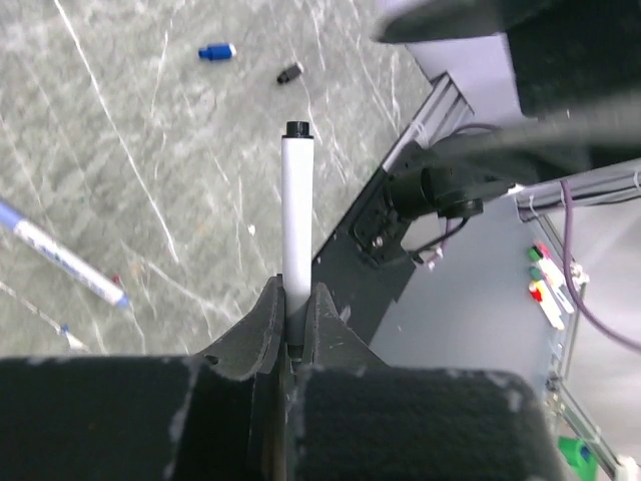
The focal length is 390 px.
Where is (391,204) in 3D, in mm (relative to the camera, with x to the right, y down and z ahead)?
(93, -49, 509)

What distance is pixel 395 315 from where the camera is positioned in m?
0.492

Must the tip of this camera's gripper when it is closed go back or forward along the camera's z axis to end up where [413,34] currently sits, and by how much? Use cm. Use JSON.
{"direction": "back", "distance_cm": 2.2}

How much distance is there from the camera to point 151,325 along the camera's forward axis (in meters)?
0.325

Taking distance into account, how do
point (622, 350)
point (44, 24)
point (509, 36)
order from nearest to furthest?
point (509, 36) < point (44, 24) < point (622, 350)

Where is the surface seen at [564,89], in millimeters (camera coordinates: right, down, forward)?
(99, -62, 156)

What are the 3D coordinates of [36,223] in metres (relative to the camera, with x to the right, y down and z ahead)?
(-0.210, -0.014, 0.289)

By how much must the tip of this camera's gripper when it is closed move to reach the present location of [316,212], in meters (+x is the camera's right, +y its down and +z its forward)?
(0.003, -0.052, 0.301)

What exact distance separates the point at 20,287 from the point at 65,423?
313mm

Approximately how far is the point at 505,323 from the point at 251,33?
57.0 cm

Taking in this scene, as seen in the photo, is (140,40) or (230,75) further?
(230,75)

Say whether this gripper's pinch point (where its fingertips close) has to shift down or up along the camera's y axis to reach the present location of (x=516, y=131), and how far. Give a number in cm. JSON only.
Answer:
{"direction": "up", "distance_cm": 5.3}

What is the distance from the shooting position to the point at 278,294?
12.4 centimetres

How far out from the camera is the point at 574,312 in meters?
0.799

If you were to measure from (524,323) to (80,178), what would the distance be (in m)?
0.689

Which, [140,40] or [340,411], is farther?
[140,40]

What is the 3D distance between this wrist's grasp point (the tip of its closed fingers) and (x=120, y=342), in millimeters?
228

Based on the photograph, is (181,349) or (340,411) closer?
(340,411)

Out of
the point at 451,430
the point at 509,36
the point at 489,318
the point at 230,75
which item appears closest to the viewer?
the point at 451,430

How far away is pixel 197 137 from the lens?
0.378 meters

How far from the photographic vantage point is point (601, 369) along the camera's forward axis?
1.124m

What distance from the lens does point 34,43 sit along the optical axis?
0.308m

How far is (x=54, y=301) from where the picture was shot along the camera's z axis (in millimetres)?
287

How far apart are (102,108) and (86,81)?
0.025m

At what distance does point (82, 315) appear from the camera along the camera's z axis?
11.66 inches

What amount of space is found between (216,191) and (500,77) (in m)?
0.519

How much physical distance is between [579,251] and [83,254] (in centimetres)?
97.0
